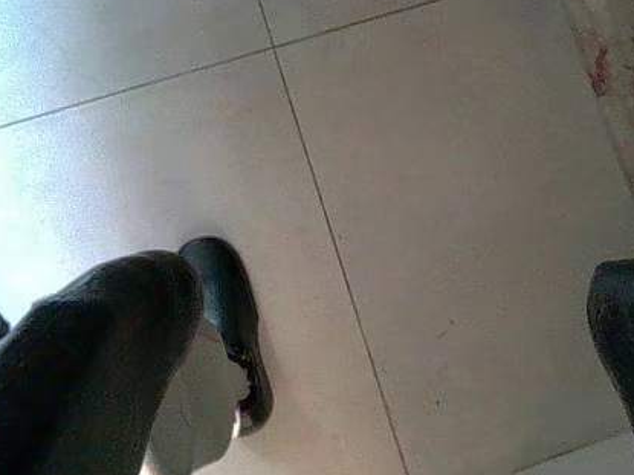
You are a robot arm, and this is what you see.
Q: Where along the depth axis is the surface at (576, 442), counting from the camera? Measure in centimeters.
A: 64.0 centimeters
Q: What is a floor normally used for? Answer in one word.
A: Walking
Q: camera to the tiled floor at (442, 159) distance pls
Measure in centimeters.
A: 62.1 centimeters
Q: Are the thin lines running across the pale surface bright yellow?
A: No, the thin lines are dark, not bright yellow.
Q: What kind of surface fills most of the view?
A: A pale tiled floor
Q: Estimate the true distance between the tiled floor at (442, 159) and the surface at (35, 177). Measure in centimeters.
A: 40.1 centimeters
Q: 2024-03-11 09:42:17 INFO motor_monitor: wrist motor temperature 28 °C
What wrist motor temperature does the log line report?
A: 28 °C
